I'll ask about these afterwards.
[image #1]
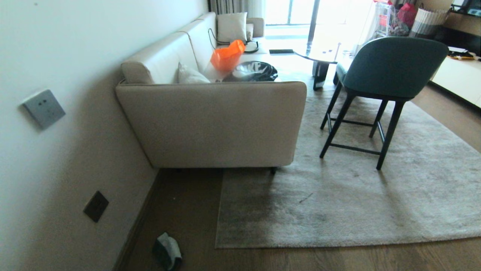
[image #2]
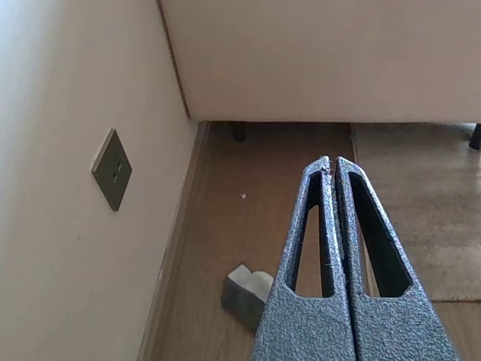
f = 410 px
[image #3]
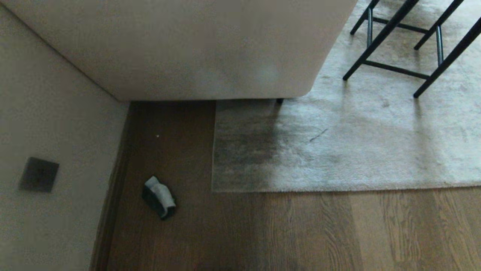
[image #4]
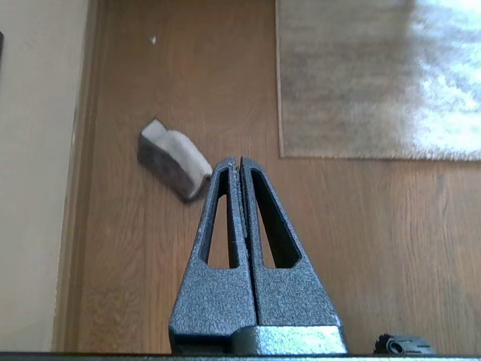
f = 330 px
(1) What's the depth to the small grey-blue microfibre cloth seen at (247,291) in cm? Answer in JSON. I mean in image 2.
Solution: {"answer_cm": 80.6}
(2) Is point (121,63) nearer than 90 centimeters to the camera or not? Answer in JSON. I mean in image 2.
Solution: {"answer": true}
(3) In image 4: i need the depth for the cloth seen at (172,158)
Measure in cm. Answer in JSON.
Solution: {"answer_cm": 64.9}
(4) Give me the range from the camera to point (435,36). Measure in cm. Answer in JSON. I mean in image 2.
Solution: {"answer_cm": 76.3}
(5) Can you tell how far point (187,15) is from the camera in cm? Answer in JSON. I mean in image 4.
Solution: {"answer_cm": 75.3}
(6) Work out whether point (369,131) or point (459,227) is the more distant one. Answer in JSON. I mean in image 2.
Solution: {"answer": "point (369,131)"}
